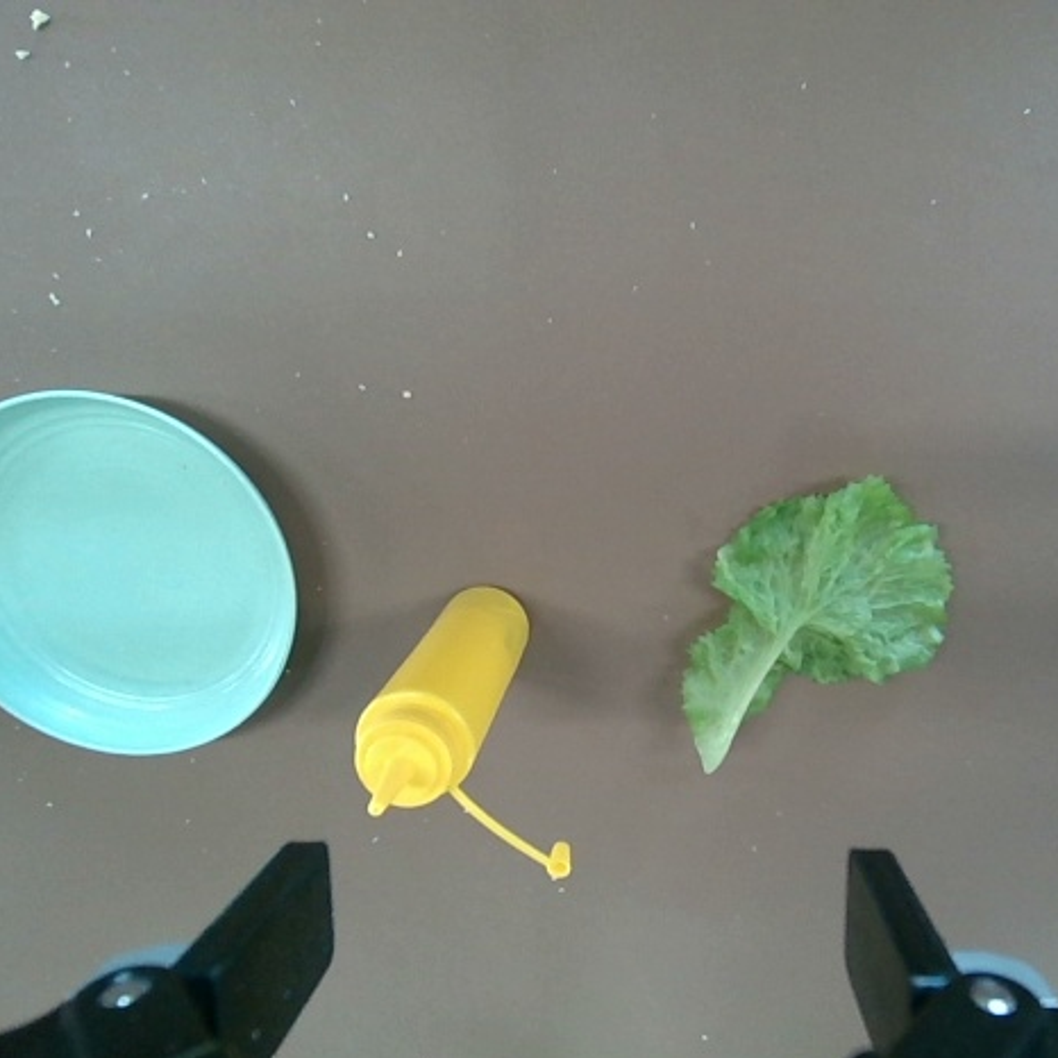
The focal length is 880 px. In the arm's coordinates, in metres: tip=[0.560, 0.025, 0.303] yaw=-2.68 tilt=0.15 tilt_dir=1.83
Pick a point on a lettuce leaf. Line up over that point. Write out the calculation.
Lettuce leaf: pixel (827, 593)
Going straight down, the gripper lands at: (645, 510)
Error right in the picture: about 0.093 m
Error up in the picture: about -0.041 m
Picture right, in the arm's axes = (cos(yaw), sin(yaw)) = (cos(-2.68), sin(-2.68)) = (-0.895, -0.445)
Picture up, in the arm's axes = (-sin(yaw), cos(yaw)) = (0.445, -0.895)
Move = error right * picture right + error up * picture up = 0.093 * (-0.895, -0.445) + (-0.041) * (0.445, -0.895) = (-0.101, -0.005) m
Target = tip + move = (0.560, 0.025) + (-0.101, -0.005) = (0.459, 0.020) m
Length of the move = sqrt((-0.101)^2 + (-0.005)^2) = 0.101 m
Lined up already (within 0.02 m)? 0.101 >= 0.02, so no
